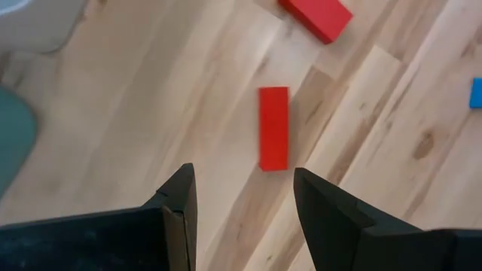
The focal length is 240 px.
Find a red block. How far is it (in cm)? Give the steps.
Position in the image: (273, 95)
Endpoints: (274, 87), (274, 170)
Apparent size = 170 - 87 = 83 px
Physical size ≈ 7.6 cm
Depth = focal length * physical size / apparent size = 240 * 7.6 / 83 = 22.0 cm
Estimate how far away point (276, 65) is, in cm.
22.1
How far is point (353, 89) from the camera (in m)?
0.235
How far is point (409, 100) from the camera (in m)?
0.245
